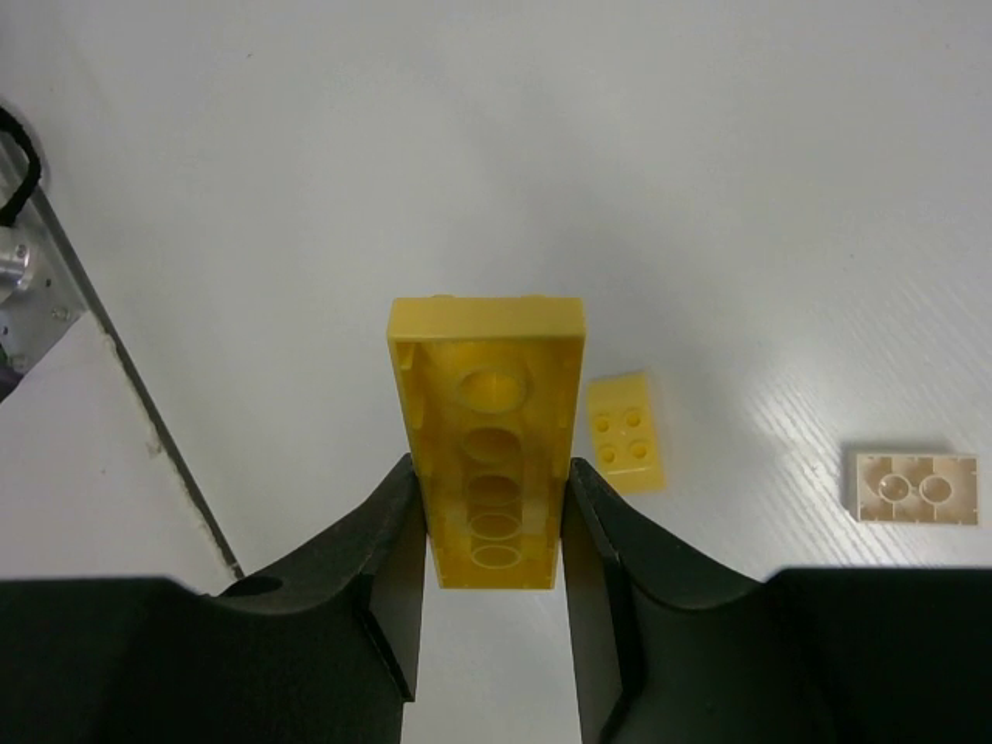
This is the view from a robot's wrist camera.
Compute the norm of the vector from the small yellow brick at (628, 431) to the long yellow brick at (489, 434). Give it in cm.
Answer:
Approx. 20 cm
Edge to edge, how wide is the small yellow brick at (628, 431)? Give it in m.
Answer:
Approx. 0.03 m
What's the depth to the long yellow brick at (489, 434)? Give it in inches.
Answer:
Approx. 5 in
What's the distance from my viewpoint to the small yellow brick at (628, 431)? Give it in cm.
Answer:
Approx. 31 cm
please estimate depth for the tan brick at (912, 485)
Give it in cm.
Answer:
Approx. 27 cm
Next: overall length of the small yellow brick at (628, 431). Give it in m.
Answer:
Approx. 0.06 m
